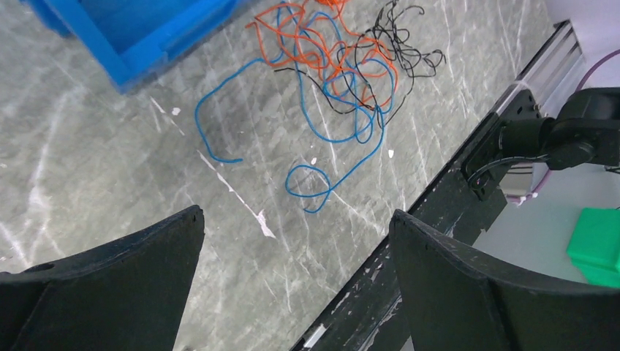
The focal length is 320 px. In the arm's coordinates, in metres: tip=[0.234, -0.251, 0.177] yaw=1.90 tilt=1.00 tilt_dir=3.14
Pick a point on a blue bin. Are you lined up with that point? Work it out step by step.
Blue bin: pixel (123, 38)
Where the gripper would land, going straight down: (222, 200)
Gap right in the picture ≈ -0.085 m
Gap up in the picture ≈ 0.132 m
Picture right, in the arm's axes = (cos(yaw), sin(yaw)) = (cos(1.90), sin(1.90)) = (-0.323, 0.946)
Picture up, in the arm's axes = (-sin(yaw), cos(yaw)) = (-0.946, -0.323)
Move = gap right × picture right + gap up × picture up = -0.085 × (-0.323, 0.946) + 0.132 × (-0.946, -0.323) = (-0.097, -0.123) m
Goal = tip + move = (0.234, -0.251) + (-0.097, -0.123) = (0.137, -0.374) m
Distance to move = √((-0.097)² + (-0.123)²) = 0.157 m
Lined up (within 0.02 m)? 0.157 ≥ 0.02, so no
